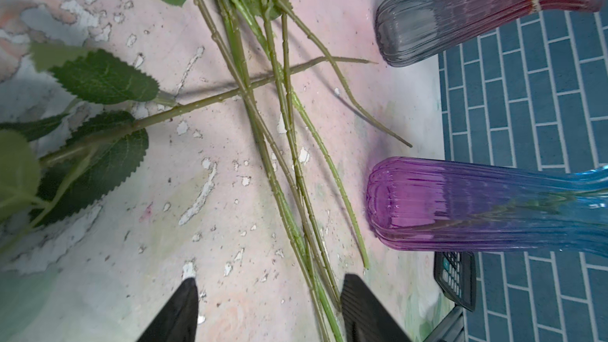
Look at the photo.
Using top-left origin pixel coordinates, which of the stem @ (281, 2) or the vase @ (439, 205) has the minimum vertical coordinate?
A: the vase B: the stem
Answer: B
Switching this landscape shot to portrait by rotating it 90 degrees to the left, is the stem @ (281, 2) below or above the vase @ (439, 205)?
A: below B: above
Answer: A
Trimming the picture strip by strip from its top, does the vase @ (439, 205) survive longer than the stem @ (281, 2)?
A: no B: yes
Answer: B
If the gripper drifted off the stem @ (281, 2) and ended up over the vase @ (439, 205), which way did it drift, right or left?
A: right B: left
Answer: A
